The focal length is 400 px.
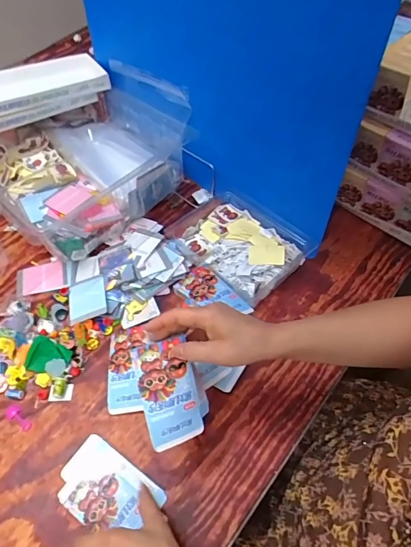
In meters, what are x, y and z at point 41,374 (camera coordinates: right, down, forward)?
(-0.244, 0.151, 0.594)

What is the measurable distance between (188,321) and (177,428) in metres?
0.130

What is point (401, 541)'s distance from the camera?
10.67 inches

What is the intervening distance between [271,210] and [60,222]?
1.238 ft

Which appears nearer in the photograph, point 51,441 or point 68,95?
point 51,441

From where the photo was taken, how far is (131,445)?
0.540 m

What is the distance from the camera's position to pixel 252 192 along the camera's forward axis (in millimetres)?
721

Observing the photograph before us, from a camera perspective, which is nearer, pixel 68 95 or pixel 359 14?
pixel 359 14

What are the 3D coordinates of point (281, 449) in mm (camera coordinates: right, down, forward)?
(101, 236, 533)

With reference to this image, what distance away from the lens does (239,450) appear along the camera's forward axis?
1.738ft

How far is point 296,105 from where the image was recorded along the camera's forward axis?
50.8 centimetres

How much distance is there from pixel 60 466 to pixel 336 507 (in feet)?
1.138

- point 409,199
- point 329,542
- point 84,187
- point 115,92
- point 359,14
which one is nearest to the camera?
point 359,14

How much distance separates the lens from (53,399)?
581 mm

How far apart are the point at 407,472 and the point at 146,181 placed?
1.971 ft

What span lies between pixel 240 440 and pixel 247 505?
0.076 metres

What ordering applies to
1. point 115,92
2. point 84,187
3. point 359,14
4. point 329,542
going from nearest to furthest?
point 359,14 → point 329,542 → point 84,187 → point 115,92

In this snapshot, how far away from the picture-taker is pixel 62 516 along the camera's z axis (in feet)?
1.614

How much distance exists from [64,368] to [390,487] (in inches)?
18.17

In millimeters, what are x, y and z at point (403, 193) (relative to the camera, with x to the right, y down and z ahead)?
(317, -128, 635)

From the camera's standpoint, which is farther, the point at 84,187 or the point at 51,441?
the point at 84,187

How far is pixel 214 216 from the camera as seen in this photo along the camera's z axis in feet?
2.416

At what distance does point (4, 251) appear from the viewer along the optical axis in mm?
747
